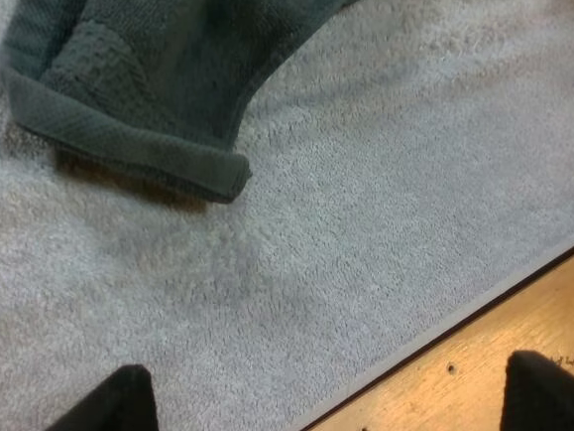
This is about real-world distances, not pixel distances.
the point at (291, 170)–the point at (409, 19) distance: 14 centimetres
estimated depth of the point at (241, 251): 31 centimetres
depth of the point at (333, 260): 33 centimetres
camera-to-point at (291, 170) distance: 33 centimetres
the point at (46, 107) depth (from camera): 26 centimetres
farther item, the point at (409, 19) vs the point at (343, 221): The point at (409, 19)
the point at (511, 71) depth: 43 centimetres
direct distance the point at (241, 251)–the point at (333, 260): 5 centimetres
